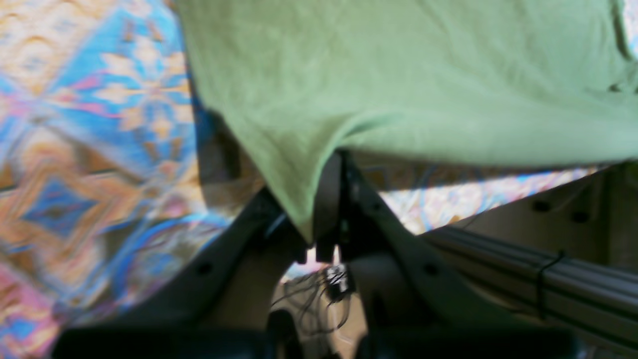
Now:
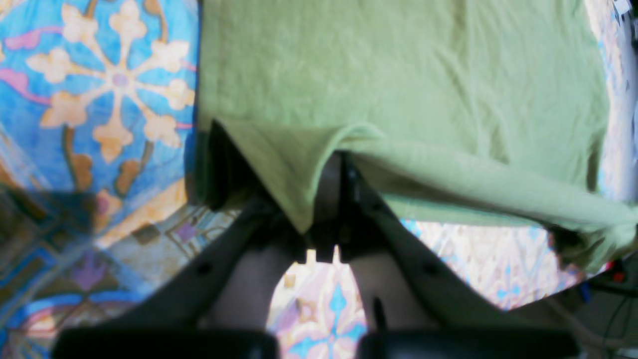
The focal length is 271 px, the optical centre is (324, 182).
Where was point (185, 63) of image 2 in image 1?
[184, 65]
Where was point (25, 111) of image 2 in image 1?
[107, 125]
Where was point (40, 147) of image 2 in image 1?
[124, 143]
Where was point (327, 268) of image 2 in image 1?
hidden
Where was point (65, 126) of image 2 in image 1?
[134, 128]
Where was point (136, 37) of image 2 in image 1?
[151, 59]
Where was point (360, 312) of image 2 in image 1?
hidden
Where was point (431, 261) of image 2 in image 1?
on the gripper
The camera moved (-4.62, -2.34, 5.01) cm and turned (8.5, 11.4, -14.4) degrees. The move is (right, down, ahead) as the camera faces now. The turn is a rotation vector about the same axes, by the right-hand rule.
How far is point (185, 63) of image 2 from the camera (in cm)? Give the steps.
Same point in image 1: (184, 65)
Lens distortion: small
Without the rotation = (184, 65) rotated by (-8.5, -11.4, 14.4) degrees = (152, 60)
Parallax in x = 152 - 185 = -33 px
Pixels from centre = 152 - 324 = -172 px
Depth = (focal length * move right - pixels from centre * move ahead) / parallax = (271 * (-4.62) - (-172) * 5.01) / (-33) = (-1252.02 - (-861.72)) / (-33) = -390.3 / (-33) = 11.8 cm
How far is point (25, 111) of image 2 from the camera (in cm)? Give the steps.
Same point in image 1: (107, 125)
Lens distortion: too large to triangulate
Estimated depth ≈ 9.6 cm
